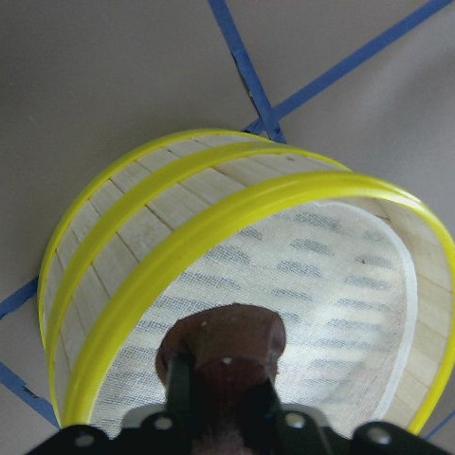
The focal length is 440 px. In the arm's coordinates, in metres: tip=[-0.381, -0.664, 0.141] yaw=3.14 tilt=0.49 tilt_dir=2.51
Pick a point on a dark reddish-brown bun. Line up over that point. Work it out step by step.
Dark reddish-brown bun: at (226, 343)
Where the gripper would land: (162, 310)
Error right in the image ≈ -0.001 m
Error up in the image ≈ 0.023 m (measured parallel to the ground, though from here the point appears below the landing spot)
Image right, in the arm's axes = (cos(yaw), sin(yaw)) = (cos(3.14), sin(3.14)) = (-1.000, 0.002)
Image up, in the arm's axes = (-sin(yaw), cos(yaw)) = (-0.002, -1.000)
Move = error right × image right + error up × image up = -0.001 × (-1.000, 0.002) + 0.023 × (-0.002, -1.000) = (0.001, -0.023) m
Goal = tip + move = (-0.381, -0.664) + (0.001, -0.023) = (-0.380, -0.687) m
Distance to move = √(0.001² + (-0.023)²) = 0.023 m
Lined up before the move (within 0.02 m)? 0.023 ≥ 0.02, so no
